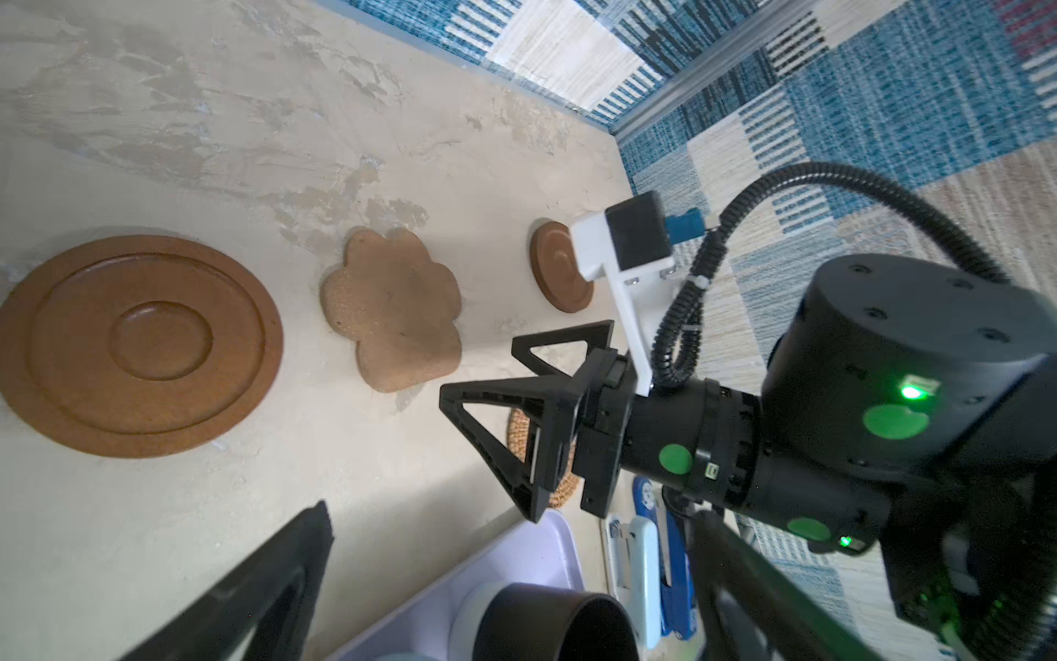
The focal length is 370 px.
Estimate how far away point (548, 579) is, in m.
0.325
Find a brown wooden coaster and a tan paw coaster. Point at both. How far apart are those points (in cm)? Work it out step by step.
Brown wooden coaster: at (141, 329), depth: about 19.2 cm
Tan paw coaster: at (391, 297), depth: about 29.2 cm
Gap in the image plane: about 10.1 cm
Depth gap = 29.2 - 19.2 = 10.0 cm
Total distance = sqrt(gap in the image plane^2 + depth gap^2) = sqrt(10.1^2 + 10.0^2) = 14.2 cm
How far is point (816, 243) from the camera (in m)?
0.555
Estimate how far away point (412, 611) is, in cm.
24.6
